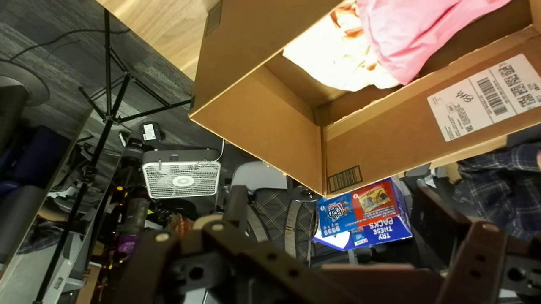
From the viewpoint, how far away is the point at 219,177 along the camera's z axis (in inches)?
92.43

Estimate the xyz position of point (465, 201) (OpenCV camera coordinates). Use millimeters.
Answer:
(875, 214, 1398)

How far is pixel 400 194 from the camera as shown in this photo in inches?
36.34

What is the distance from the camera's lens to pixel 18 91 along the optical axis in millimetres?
1675

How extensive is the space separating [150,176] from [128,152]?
0.728ft

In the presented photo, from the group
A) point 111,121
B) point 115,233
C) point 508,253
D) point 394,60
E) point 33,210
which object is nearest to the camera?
point 508,253

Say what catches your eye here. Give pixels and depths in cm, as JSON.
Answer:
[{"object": "pink crumpled cloth", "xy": [414, 37], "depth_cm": 55.8}]

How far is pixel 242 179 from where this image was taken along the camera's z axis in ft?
4.992

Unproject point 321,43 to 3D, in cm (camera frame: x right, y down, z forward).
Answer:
(9.7, -21.7, 60.9)

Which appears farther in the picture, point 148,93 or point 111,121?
point 148,93

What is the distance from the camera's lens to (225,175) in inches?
96.27

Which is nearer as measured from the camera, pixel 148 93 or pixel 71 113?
pixel 148 93

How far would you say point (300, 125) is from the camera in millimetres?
688

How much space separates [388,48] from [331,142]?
23.0cm

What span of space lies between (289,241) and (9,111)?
5.240ft

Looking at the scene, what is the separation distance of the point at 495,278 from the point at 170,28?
2.178 ft

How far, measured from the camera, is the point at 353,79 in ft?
2.150

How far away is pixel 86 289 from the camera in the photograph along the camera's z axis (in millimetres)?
1899
